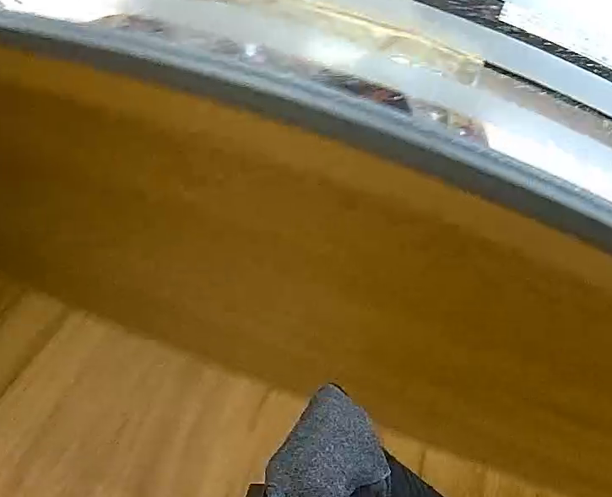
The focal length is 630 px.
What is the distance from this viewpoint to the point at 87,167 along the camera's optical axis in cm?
23.2

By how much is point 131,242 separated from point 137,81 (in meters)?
0.069

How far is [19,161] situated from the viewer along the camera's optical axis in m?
0.238

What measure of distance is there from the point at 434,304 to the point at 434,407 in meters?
0.052

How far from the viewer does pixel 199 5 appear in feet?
0.626

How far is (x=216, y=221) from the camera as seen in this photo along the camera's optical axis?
0.230 m

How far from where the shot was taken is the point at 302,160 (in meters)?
0.208

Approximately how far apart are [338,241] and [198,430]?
9.5 centimetres

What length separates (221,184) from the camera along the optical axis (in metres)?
0.221

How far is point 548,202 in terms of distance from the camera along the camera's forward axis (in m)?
0.187

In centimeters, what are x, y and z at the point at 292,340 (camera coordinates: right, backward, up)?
(-0.5, -25.2, -3.6)

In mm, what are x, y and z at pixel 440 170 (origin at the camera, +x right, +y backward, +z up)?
(41, -193, 25)

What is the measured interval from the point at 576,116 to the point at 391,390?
131 mm

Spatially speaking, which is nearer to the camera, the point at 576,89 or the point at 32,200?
the point at 576,89

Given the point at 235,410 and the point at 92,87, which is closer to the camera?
the point at 92,87

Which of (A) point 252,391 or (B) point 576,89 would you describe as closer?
(B) point 576,89

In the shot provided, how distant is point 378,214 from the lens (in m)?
0.210

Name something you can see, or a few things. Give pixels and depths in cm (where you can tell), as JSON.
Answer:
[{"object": "trousers", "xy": [330, 446]}, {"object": "wooden back panel", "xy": [403, 263], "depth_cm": 21.7}, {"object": "desk", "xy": [21, 432], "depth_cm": 22.5}]
